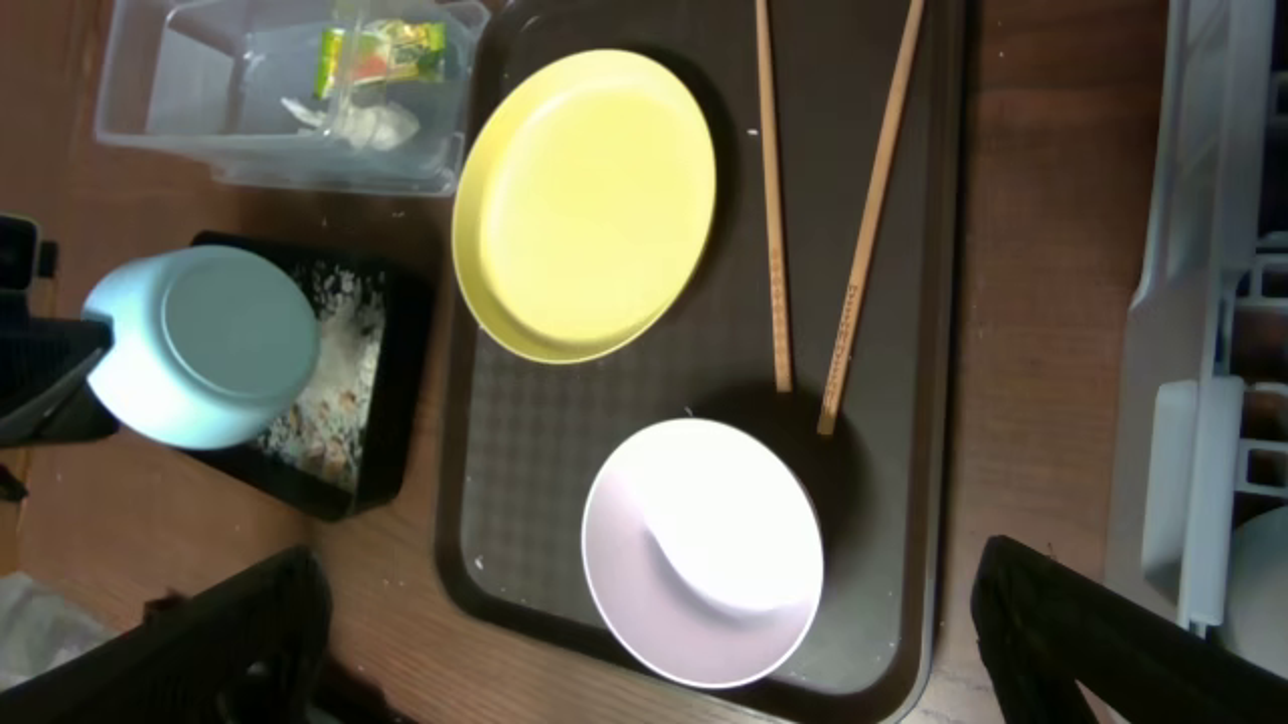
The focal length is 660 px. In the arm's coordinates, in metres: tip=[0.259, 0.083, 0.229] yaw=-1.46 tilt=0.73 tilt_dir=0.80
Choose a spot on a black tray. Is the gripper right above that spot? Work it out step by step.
Black tray: at (538, 419)
Where the gripper would land: (894, 487)
Gap right in the image: about -0.205 m
Gap up in the image: about 0.032 m
Image right, in the arm's axes = (cos(yaw), sin(yaw)) = (cos(-1.46), sin(-1.46)) = (0.111, -0.994)
Image up, in the arm's axes = (-sin(yaw), cos(yaw)) = (0.994, 0.111)
Move = gap right * image right + gap up * image up = -0.205 * (0.111, -0.994) + 0.032 * (0.994, 0.111) = (0.009, 0.207) m
Target = tip + move = (0.259, 0.083) + (0.009, 0.207) = (0.268, 0.290) m
Length of the move = sqrt(0.009^2 + 0.207^2) = 0.207 m
Lined up (within 0.02 m)? 0.207 >= 0.02, so no
